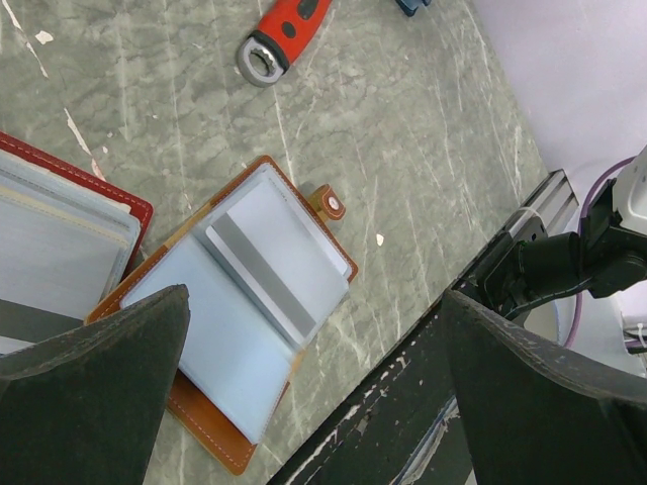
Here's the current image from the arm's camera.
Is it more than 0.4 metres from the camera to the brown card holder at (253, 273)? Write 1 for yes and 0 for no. 0
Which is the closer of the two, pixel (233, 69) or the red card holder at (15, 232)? The red card holder at (15, 232) is closer.
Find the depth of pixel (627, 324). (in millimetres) I'd estimate 696 millimetres.
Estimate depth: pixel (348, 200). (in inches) 13.1 inches, roughly.
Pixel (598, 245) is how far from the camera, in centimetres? Somewhere near 38.7 centimetres.
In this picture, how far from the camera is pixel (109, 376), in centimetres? 9.8 centimetres, roughly.
